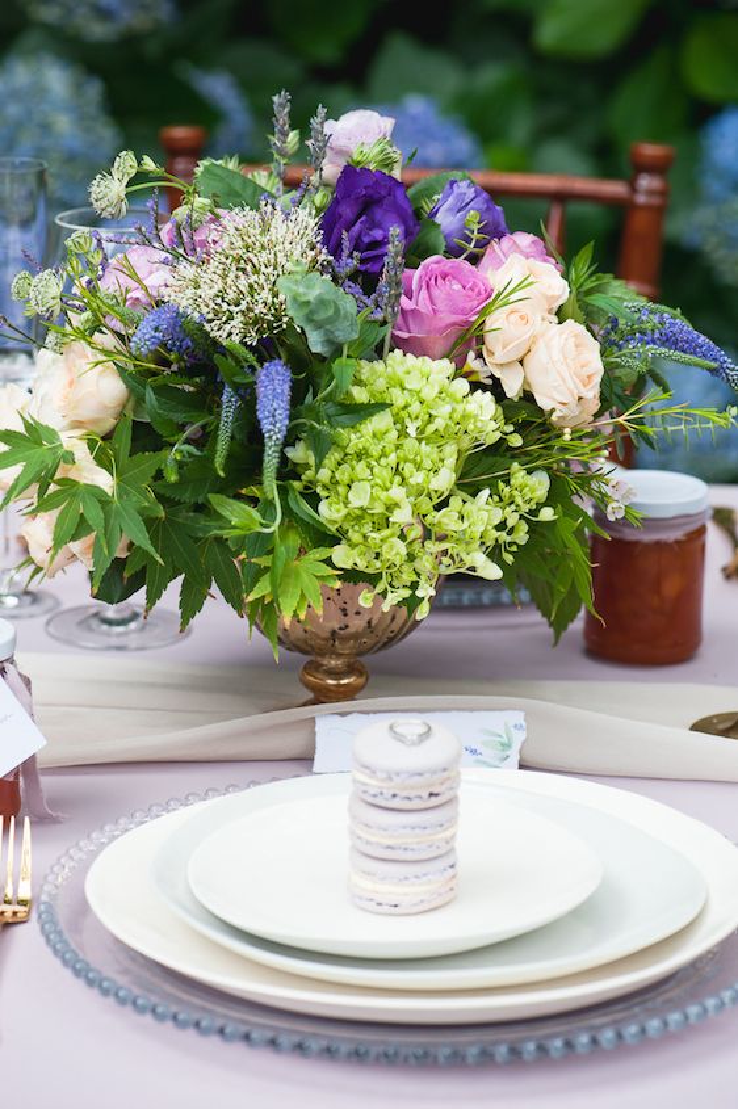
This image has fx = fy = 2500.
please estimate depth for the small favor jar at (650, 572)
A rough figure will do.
about 1.32 metres
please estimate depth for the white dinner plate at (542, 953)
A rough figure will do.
about 0.96 metres
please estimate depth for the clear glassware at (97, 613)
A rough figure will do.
about 1.40 metres
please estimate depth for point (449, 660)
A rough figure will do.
about 1.34 metres
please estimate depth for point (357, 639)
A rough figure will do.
about 1.23 metres
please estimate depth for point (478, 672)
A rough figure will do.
about 1.33 metres
